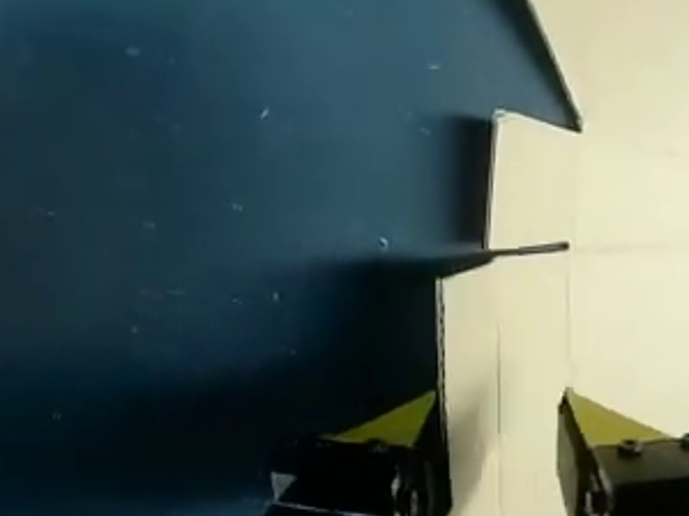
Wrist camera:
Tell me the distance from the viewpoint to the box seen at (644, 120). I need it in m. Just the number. 0.155
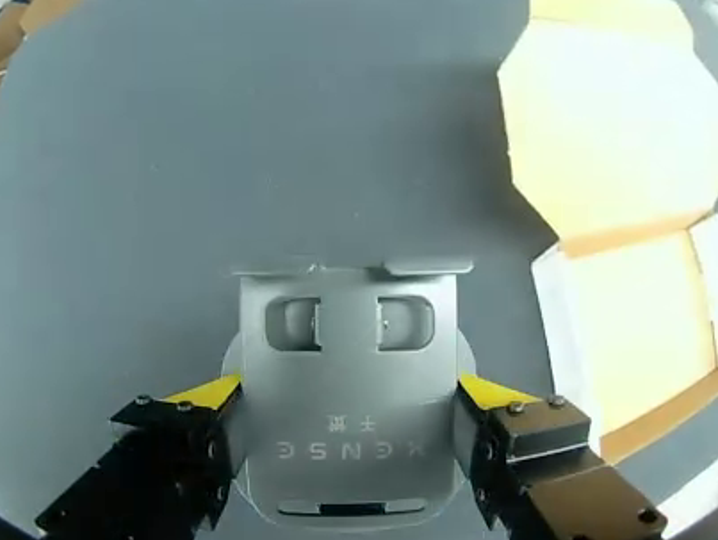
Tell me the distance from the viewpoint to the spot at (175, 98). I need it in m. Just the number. 0.269
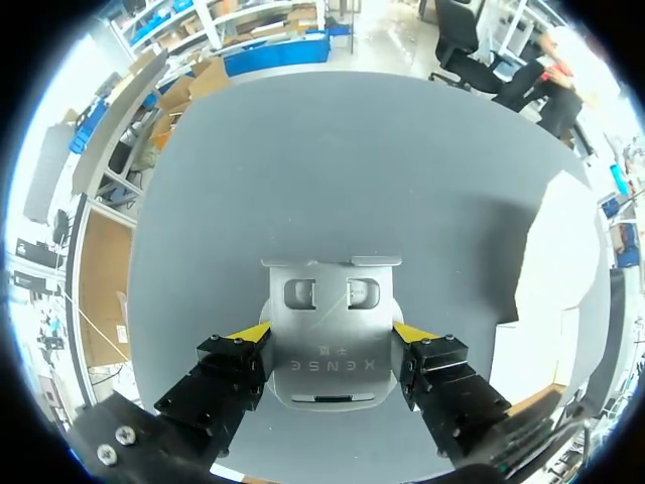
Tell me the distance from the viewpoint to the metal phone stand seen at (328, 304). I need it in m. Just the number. 0.105
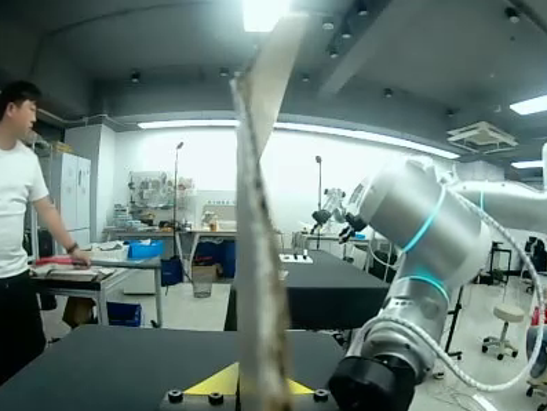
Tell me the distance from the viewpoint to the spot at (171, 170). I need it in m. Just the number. 4.617
